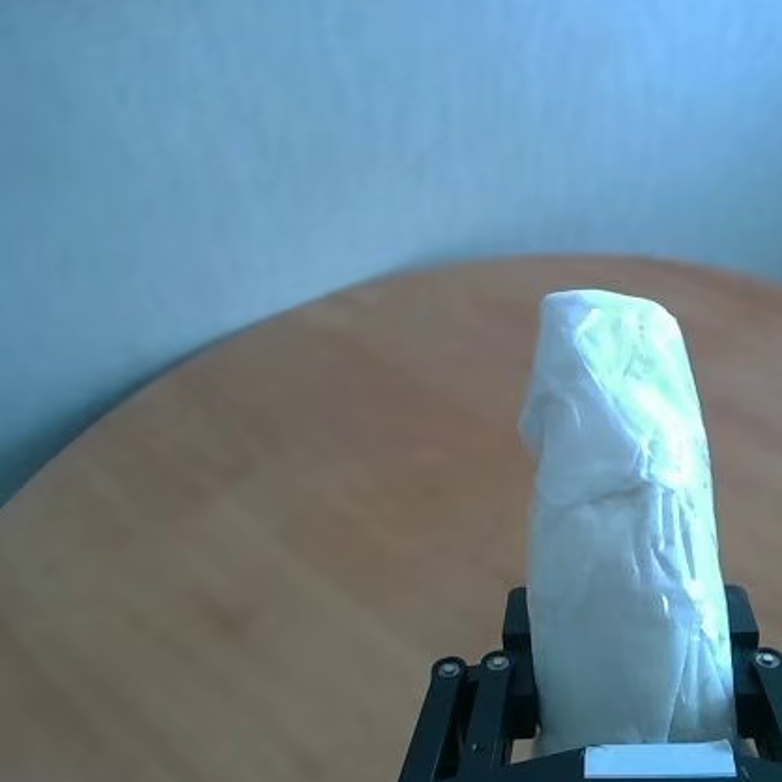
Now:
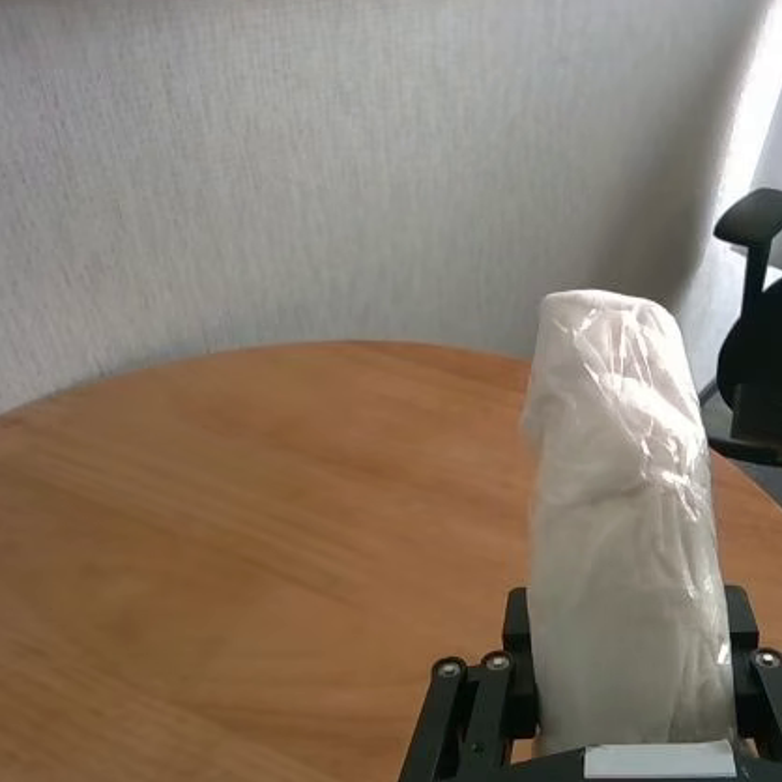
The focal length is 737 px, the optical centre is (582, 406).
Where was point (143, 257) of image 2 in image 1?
[459, 156]
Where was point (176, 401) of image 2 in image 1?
[475, 295]
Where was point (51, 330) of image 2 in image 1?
[379, 217]
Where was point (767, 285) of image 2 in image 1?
out of view
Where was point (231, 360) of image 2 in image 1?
[522, 263]
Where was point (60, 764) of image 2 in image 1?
[383, 594]
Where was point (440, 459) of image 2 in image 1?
[722, 380]
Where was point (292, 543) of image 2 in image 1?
hidden
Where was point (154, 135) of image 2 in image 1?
[486, 37]
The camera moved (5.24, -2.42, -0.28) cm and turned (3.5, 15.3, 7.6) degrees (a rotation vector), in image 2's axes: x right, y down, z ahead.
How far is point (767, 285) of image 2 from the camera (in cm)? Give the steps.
Match in image 1: out of view, so can't triangulate
Depth by eye ≈ 134.3 cm
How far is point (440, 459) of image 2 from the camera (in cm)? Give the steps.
Match in image 1: (722, 380)
Lens distortion: small
Corrected for the turn = (722, 380) rotated by (-3.5, -15.3, -7.6) degrees = (522, 420)
Parallax in x = 522 - 440 = 82 px
Pixels from centre = 522 - 582 = -60 px
Depth = (focal length · move right - pixels from centre · move ahead) / parallax = (737 · 5.24 - (-60) · (-0.28)) / 82 = (3861.88 - 16.8) / 82 = 3845.08 / 82 = 46.9 cm
